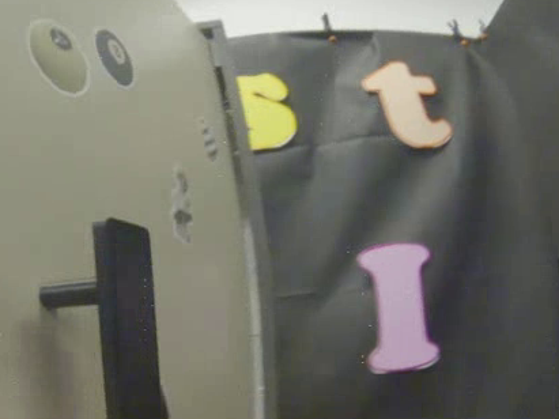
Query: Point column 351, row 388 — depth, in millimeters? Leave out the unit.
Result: 933
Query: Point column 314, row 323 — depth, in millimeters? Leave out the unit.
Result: 973
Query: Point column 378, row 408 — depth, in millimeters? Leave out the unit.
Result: 921
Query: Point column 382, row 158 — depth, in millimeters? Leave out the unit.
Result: 1083
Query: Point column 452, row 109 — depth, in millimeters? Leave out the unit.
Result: 1111
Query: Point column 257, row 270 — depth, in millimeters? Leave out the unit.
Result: 468
